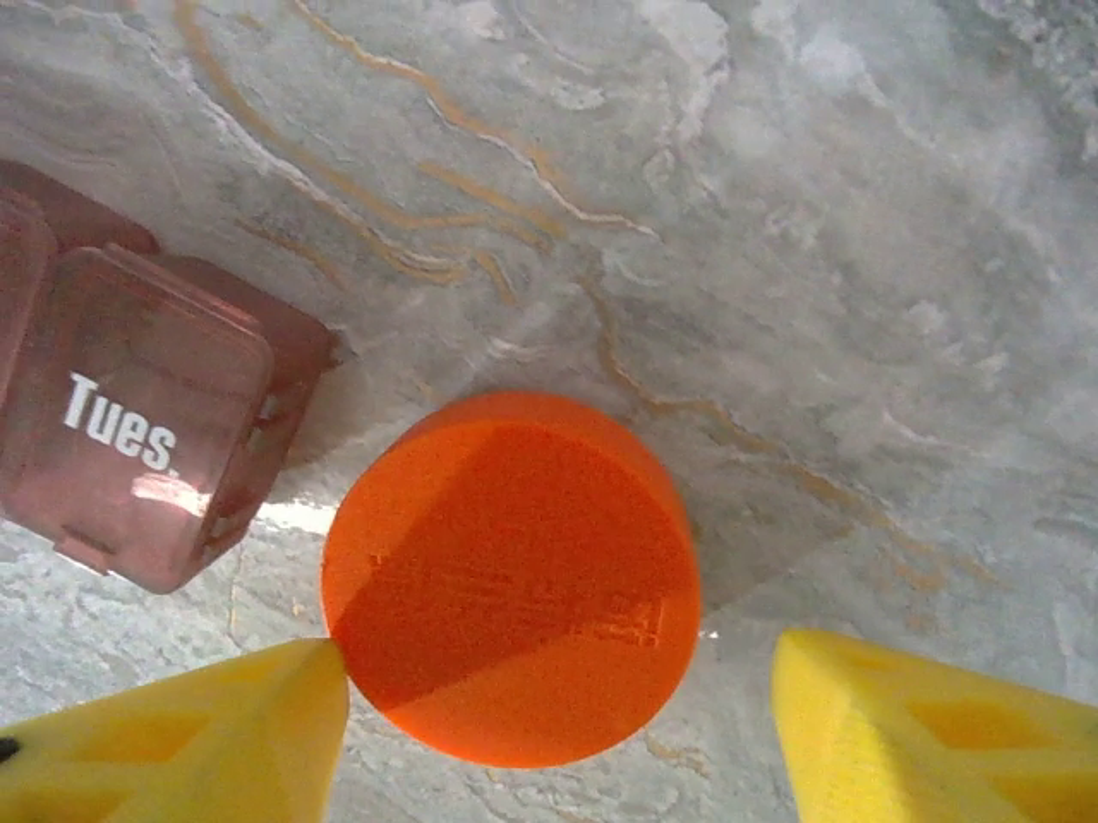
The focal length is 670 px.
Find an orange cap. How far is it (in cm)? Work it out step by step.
Position in the image: (513, 575)
Edges: (385, 453), (651, 718)
Span in pixels = sqrt((651 - 385)^2 + (718 - 453)^2) = 375 px
True span ≈ 4.9 cm
Depth = focal length * true span / span in pixels = 670 * 4.9 / 375 = 8.8 cm
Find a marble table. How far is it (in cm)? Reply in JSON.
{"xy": [826, 258], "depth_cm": 9.2}
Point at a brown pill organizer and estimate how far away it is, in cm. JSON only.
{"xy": [136, 429], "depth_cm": 8.1}
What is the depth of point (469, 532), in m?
0.085
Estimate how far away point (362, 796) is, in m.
0.118
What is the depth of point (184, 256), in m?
0.095
